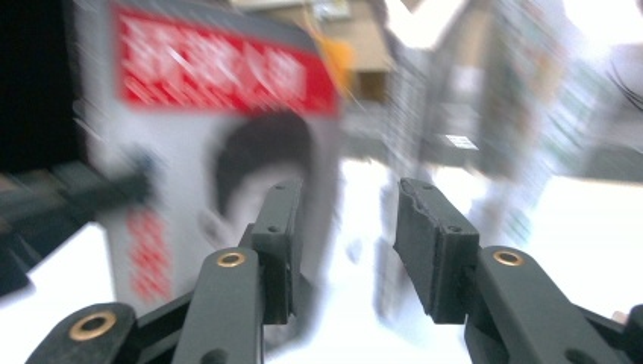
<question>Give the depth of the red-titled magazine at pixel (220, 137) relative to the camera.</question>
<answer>0.216 m</answer>
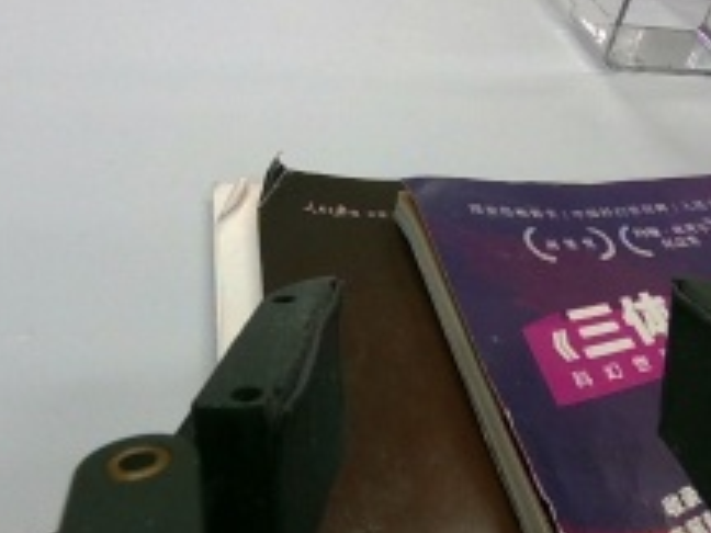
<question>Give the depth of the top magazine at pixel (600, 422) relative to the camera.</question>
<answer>0.158 m</answer>
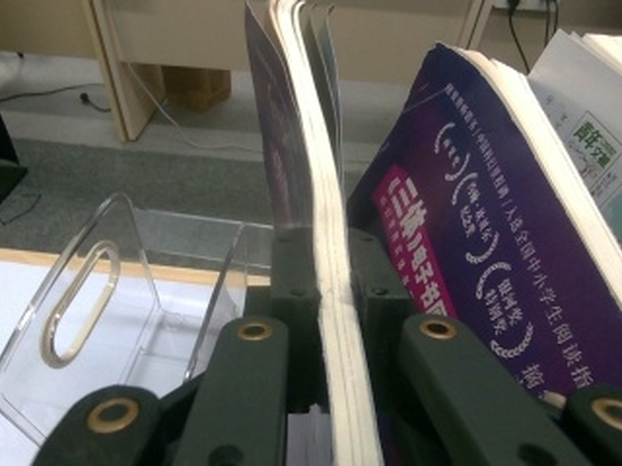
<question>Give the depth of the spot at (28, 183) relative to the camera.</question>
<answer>1.421 m</answer>
